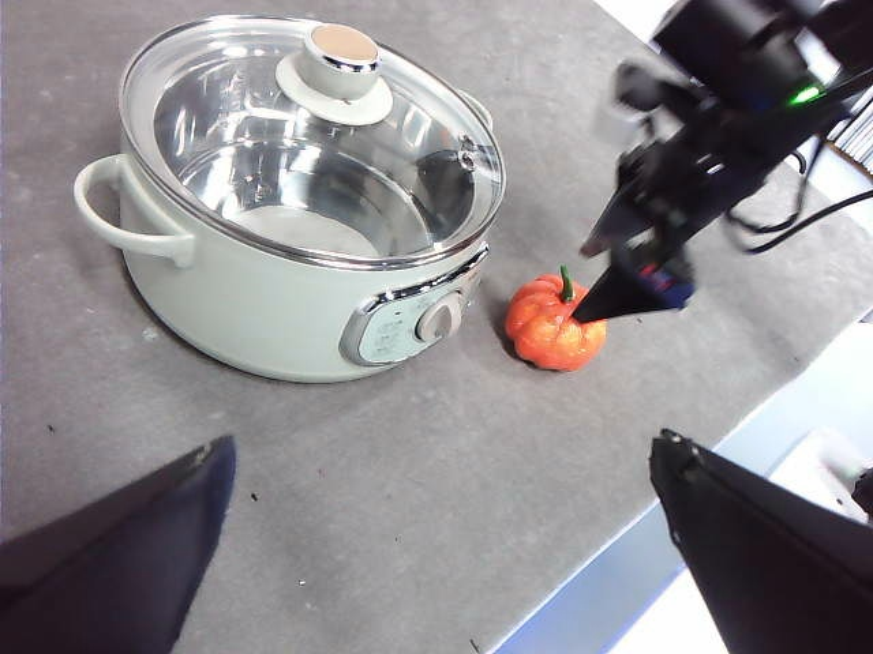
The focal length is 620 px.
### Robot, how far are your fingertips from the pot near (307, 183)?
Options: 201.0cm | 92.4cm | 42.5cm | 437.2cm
42.5cm

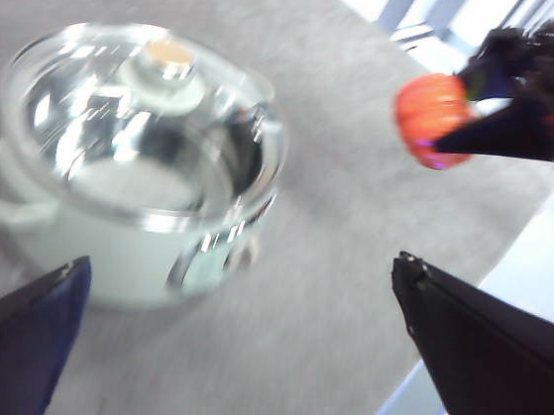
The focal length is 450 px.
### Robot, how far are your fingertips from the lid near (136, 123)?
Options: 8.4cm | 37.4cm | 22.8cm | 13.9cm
37.4cm

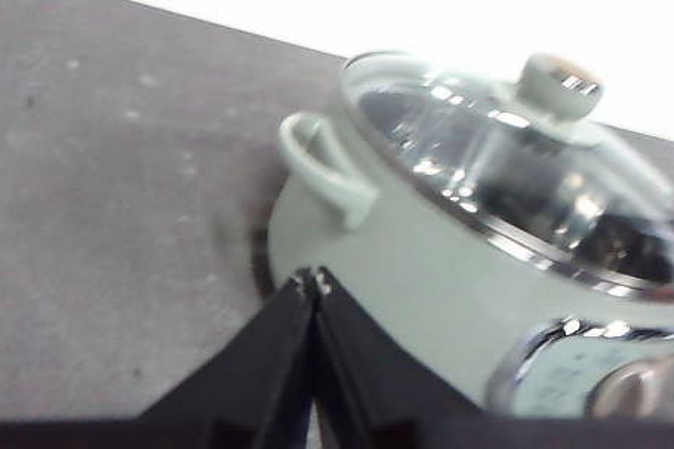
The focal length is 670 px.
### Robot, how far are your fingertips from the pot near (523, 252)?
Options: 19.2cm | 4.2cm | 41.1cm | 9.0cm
19.2cm

